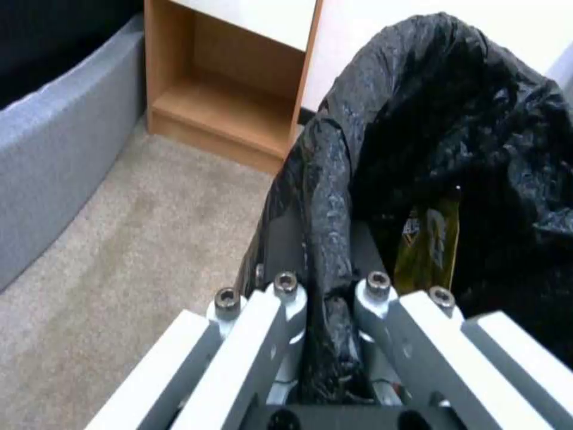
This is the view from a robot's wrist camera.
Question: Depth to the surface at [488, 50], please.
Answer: 0.155 m

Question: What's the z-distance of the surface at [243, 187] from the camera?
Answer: 0.775 m

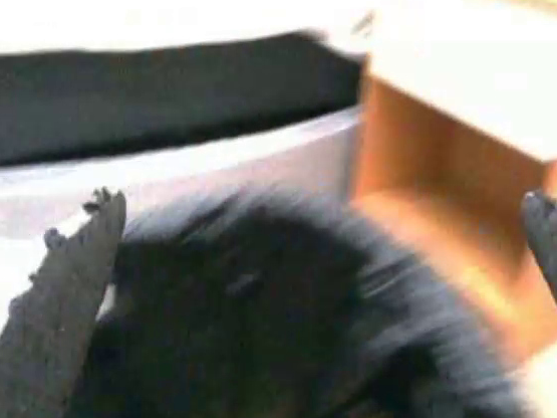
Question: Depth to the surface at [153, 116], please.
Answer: 0.808 m

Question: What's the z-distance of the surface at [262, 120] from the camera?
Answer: 0.939 m

